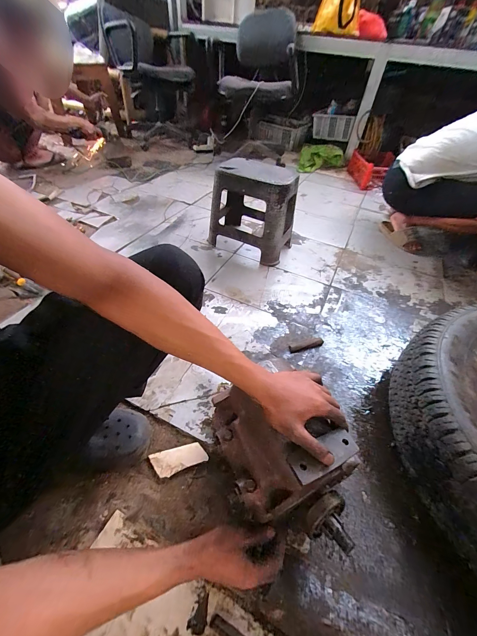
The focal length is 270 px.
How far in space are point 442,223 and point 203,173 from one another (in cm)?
134.3

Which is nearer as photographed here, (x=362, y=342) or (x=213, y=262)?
(x=362, y=342)

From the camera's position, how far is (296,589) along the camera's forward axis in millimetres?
431

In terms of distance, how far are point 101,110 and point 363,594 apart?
2488 millimetres

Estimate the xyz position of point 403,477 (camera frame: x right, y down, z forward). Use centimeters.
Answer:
(33.2, 32.0, 55.0)

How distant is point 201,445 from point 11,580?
0.338 m

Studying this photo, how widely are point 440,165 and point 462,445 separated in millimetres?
1084

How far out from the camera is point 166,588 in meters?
0.331

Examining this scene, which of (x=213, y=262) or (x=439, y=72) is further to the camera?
(x=439, y=72)

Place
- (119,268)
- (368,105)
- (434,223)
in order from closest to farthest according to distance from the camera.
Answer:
(119,268) → (434,223) → (368,105)

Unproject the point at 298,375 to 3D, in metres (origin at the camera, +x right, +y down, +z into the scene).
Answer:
(0.096, 0.092, 0.434)

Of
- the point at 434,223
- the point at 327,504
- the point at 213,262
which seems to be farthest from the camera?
the point at 434,223

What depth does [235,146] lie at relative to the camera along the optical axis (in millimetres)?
1930

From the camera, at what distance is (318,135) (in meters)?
2.131

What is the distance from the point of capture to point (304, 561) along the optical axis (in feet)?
1.499

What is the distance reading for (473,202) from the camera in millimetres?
1146

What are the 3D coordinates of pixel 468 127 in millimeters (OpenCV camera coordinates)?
(882, -732, 1010)

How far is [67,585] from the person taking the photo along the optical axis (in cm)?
28.7

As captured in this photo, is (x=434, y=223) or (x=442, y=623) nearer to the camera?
(x=442, y=623)

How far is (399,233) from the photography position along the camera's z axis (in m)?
1.228

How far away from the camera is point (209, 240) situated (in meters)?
1.118

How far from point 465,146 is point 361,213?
493mm

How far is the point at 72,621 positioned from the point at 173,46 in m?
2.894
